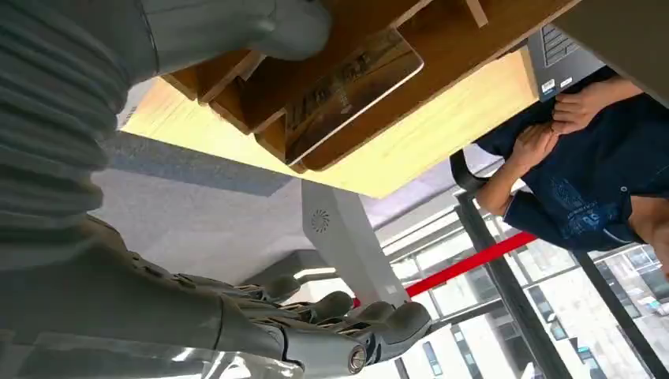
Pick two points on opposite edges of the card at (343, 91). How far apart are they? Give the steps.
True span ~ 5.3 cm
Edge pixels: (285, 135), (409, 43)
Apparent span = sqrt((409 - 285)**2 + (135 - 43)**2) = 154 px
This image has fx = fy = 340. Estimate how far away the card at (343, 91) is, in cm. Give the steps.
Depth = focal length * true span / apparent span = 340 * 5.3 / 154 = 11.7 cm
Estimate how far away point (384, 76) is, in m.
0.107
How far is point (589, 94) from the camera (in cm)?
64.9
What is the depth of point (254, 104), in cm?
14.9
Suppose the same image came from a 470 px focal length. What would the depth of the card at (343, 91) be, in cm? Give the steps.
Depth = focal length * true span / apparent span = 470 * 5.3 / 154 = 16.2 cm
